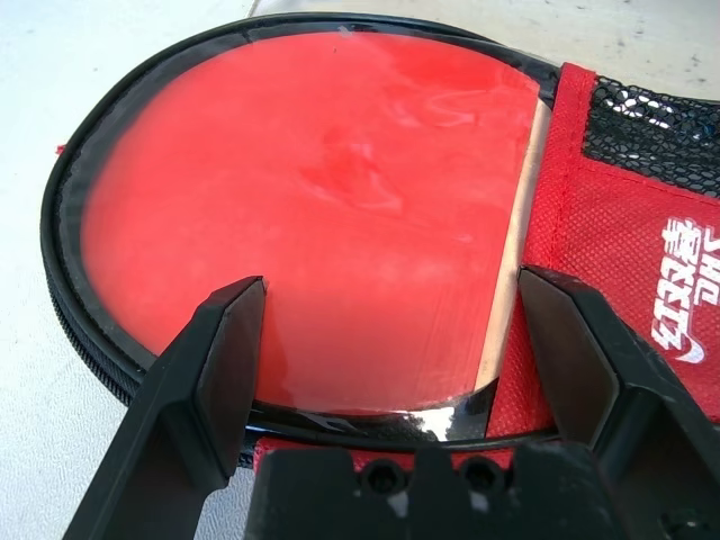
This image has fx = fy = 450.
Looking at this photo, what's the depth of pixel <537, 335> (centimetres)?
Maybe 10.8 cm.
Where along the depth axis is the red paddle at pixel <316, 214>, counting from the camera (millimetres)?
Around 143 mm.
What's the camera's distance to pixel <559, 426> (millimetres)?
94 mm or so.
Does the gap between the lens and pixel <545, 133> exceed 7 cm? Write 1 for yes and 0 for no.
1
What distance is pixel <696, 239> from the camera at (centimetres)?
Around 12.1 cm.
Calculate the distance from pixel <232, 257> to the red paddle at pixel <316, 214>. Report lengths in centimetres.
The distance is about 3.0 cm.
